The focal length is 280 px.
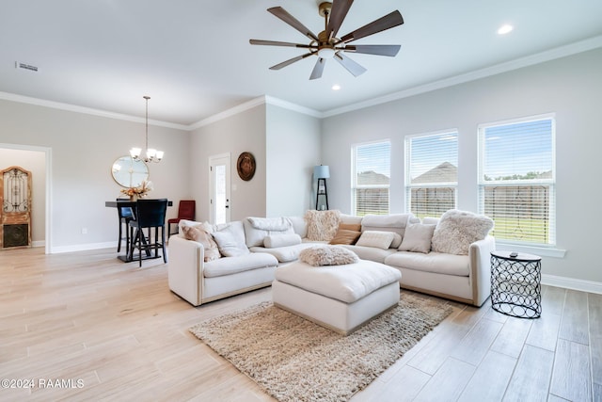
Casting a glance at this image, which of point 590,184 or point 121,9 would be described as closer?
point 121,9

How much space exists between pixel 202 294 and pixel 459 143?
13.9 ft

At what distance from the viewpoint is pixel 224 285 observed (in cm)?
312

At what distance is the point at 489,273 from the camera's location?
322cm

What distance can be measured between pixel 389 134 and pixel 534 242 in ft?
8.92

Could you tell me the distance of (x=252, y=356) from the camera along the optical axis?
2014 millimetres

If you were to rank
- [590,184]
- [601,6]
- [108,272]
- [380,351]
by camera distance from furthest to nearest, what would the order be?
1. [108,272]
2. [590,184]
3. [601,6]
4. [380,351]

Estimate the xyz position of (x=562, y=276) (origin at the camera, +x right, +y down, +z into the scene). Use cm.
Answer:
(329, 95, 353)

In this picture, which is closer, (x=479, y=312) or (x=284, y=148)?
(x=479, y=312)

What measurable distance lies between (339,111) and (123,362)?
5386 millimetres

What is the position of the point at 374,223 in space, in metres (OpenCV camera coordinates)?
(1.15, 0.35, 4.37)

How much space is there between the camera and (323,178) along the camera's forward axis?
5832 mm

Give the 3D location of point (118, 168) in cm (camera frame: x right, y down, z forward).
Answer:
(-412, -75, 636)

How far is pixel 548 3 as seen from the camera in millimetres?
2668

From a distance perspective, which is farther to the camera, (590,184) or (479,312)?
(590,184)

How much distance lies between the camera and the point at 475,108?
422 centimetres

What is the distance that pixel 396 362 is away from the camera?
76.8 inches

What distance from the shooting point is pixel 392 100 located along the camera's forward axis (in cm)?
511

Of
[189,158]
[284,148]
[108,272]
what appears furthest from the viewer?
[189,158]

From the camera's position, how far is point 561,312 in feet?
9.18

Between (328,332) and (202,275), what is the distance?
1.43 meters

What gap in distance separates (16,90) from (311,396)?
22.3 feet

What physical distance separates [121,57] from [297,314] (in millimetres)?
3919
